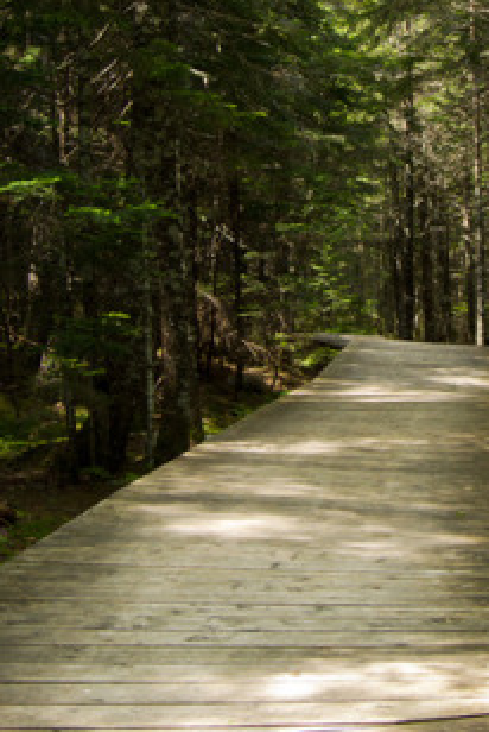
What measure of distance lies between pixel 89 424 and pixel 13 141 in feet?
14.0

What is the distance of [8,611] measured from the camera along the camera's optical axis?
550 centimetres

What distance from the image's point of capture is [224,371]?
58.5 feet

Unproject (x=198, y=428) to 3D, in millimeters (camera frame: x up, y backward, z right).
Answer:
(-710, -11308, -557)

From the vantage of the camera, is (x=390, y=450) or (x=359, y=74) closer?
(x=390, y=450)

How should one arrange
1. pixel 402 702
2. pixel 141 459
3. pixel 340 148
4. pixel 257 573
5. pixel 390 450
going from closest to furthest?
pixel 402 702
pixel 257 573
pixel 390 450
pixel 141 459
pixel 340 148

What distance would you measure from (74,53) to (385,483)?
7137 millimetres

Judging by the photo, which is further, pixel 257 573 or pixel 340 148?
pixel 340 148

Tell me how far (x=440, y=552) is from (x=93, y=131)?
774 centimetres

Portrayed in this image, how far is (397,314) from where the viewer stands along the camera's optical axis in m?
32.2

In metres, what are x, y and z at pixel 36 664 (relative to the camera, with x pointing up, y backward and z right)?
(-1.42, -4.81, -1.01)

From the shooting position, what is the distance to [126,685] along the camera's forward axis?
4.56 meters

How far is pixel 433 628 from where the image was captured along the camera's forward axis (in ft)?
16.7

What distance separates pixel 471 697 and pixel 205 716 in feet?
4.06

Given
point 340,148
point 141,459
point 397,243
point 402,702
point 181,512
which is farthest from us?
point 397,243

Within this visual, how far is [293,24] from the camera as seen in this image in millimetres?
14212

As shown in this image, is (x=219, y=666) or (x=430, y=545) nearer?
(x=219, y=666)

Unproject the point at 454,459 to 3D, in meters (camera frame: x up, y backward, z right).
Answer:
(-0.97, -9.31, 2.31)

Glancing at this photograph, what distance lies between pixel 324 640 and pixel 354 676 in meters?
0.44

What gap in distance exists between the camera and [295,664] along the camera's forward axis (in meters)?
4.72

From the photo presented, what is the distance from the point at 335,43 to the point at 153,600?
46.6 ft

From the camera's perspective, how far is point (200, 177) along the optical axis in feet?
45.4

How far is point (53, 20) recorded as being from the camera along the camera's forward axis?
9.31m
